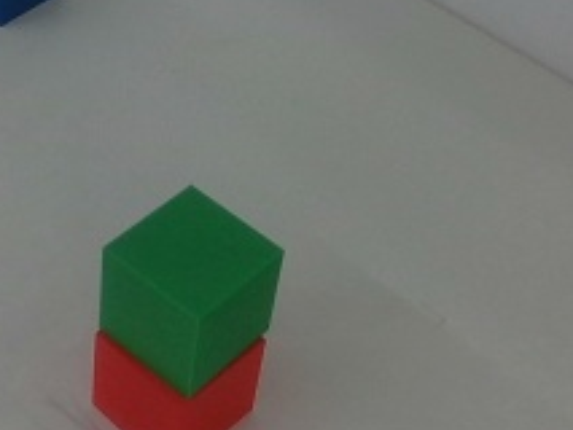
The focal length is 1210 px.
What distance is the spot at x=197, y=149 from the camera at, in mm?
Estimated at 656 millimetres.
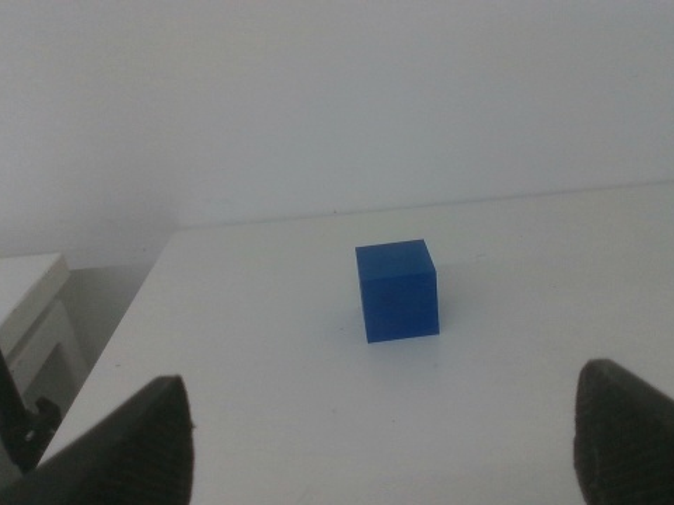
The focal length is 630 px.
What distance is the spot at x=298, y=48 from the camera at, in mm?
Estimated at 572 millimetres.
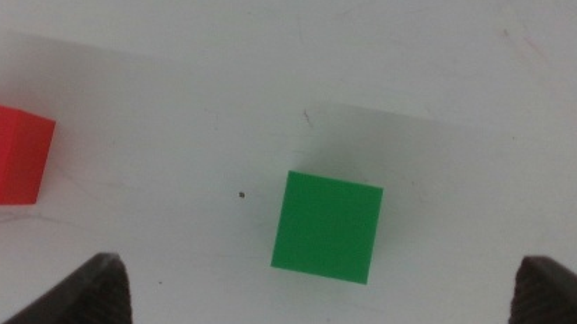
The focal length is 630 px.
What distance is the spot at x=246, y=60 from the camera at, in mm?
Estimated at 379 millimetres.
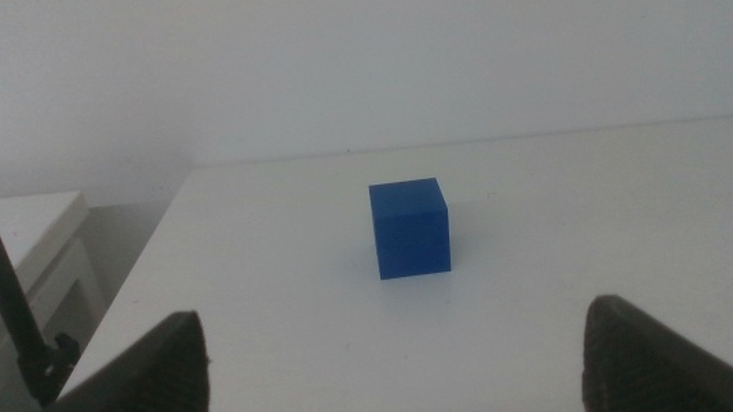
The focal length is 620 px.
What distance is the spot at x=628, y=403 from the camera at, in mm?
Estimated at 101 millimetres.
